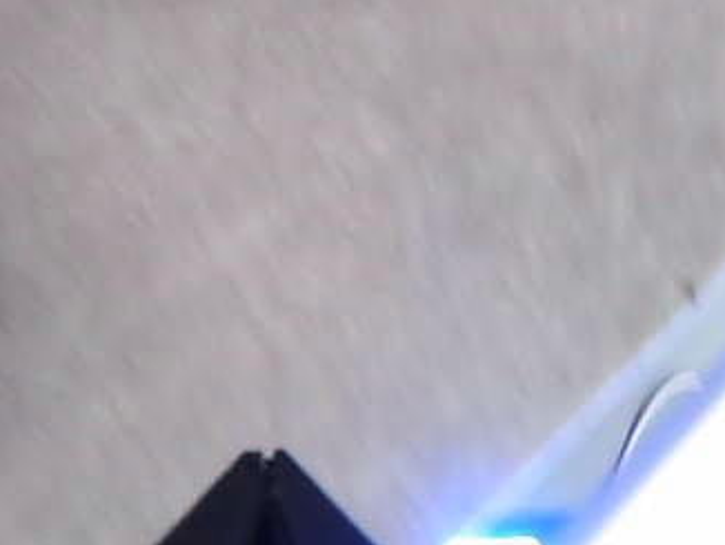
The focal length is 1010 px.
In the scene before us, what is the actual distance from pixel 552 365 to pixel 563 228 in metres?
0.05

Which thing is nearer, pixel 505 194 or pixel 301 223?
pixel 301 223

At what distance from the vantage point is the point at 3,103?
0.27 m

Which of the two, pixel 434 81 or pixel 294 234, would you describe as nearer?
pixel 294 234

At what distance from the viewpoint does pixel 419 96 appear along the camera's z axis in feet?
1.10

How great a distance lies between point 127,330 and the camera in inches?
10.75

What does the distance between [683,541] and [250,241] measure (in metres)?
0.18

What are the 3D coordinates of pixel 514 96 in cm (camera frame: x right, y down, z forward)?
(5.2, -6.0, 35.4)

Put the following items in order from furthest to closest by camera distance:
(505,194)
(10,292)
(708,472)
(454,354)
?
(708,472) > (505,194) > (454,354) > (10,292)

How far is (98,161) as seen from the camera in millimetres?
278

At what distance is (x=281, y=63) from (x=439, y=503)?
0.471 ft

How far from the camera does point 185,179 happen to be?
0.29 metres

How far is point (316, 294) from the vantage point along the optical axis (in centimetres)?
30.3

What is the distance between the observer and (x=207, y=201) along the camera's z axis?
11.48 inches

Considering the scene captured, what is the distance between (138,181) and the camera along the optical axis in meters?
0.28

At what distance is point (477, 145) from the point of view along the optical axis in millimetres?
343

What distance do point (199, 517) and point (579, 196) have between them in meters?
0.27

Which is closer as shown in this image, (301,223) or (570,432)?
(301,223)

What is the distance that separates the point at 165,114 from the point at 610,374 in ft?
0.57

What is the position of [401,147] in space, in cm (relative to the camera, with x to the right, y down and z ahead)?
(1.2, -4.0, 32.8)

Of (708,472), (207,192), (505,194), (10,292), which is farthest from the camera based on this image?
(708,472)

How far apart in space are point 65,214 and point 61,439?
0.06 meters

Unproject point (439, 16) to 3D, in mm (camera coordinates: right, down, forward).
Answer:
(25, -86, 344)
